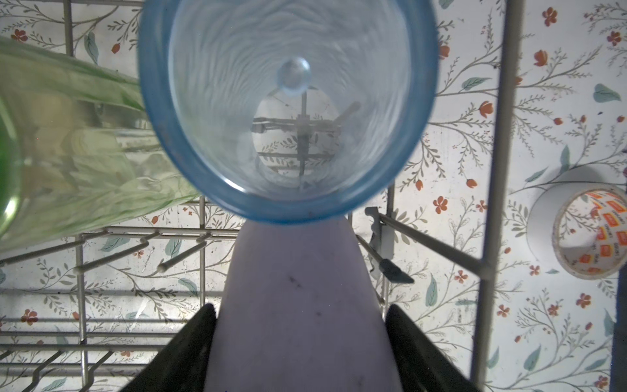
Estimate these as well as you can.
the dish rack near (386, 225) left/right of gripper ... right
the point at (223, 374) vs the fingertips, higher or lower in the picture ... lower
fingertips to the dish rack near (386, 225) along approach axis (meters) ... 0.065
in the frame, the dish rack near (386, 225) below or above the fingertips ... above
